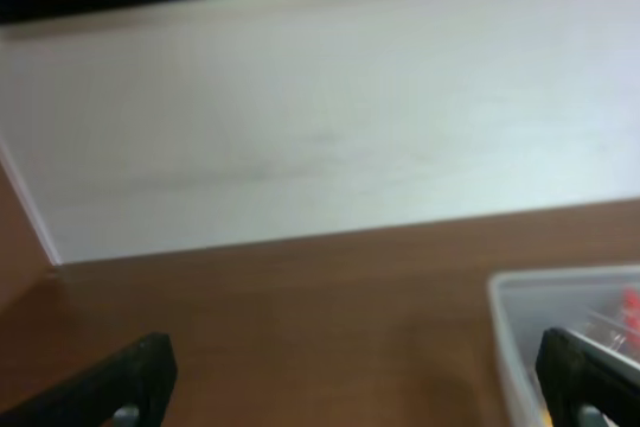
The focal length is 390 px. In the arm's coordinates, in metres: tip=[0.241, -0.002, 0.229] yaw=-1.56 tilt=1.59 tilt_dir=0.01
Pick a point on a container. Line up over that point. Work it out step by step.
Container: at (545, 298)
Going straight down, the gripper lands: below the image
Gap right in the image ≈ 0.153 m
Gap up in the image ≈ 0.210 m
Image right, in the arm's axes = (cos(yaw), sin(yaw)) = (cos(-1.56), sin(-1.56)) = (0.011, -1.000)
Image up, in the arm's axes = (-sin(yaw), cos(yaw)) = (1.000, 0.011)
Move = gap right · image right + gap up · image up = 0.153 · (0.011, -1.000) + 0.210 · (1.000, 0.011) = (0.212, -0.151) m
New position = tip + move = (0.241, -0.002) + (0.212, -0.151) = (0.453, -0.153) m
Distance to move = √(0.212² + (-0.151)²) = 0.260 m
Lined up already (within 0.02 m)? 0.260 ≥ 0.02, so no
